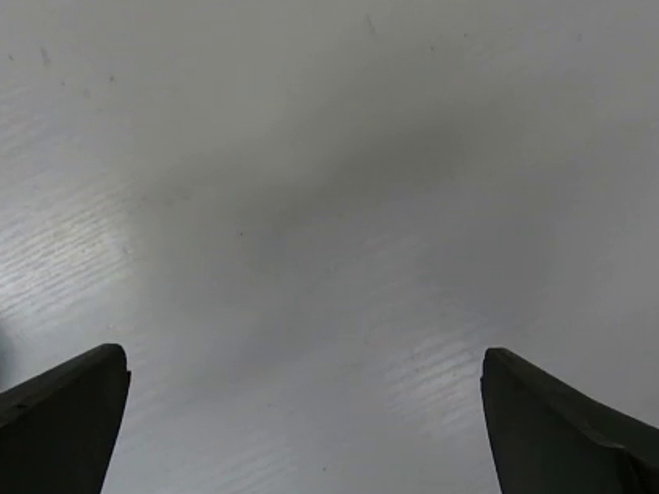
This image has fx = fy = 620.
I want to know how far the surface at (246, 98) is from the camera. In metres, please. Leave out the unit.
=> 0.225
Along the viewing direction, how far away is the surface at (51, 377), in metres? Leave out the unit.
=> 0.117
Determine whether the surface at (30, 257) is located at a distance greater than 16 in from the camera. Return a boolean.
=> false
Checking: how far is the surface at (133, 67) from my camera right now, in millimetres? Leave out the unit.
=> 218
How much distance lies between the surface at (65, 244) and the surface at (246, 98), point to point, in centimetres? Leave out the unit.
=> 8.2
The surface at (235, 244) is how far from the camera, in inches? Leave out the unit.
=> 9.0
